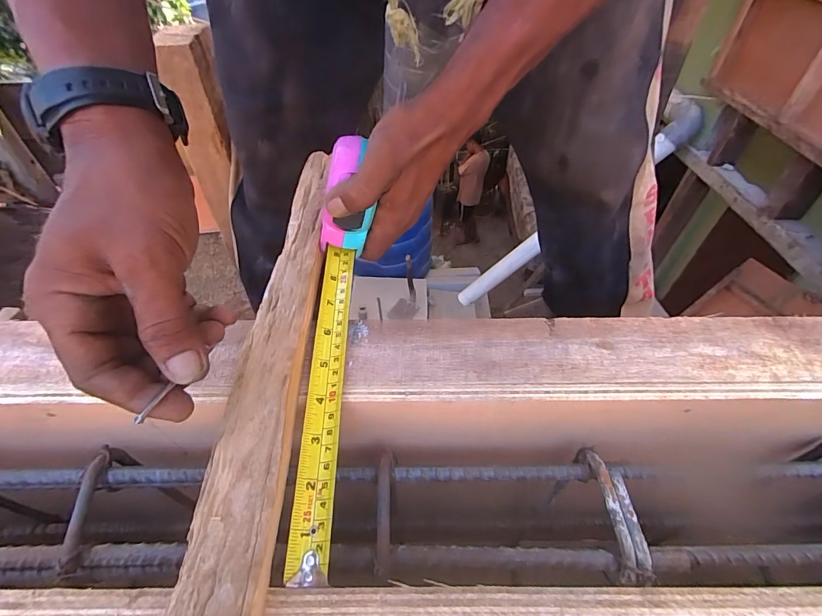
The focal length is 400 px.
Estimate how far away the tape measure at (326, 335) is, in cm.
25.8
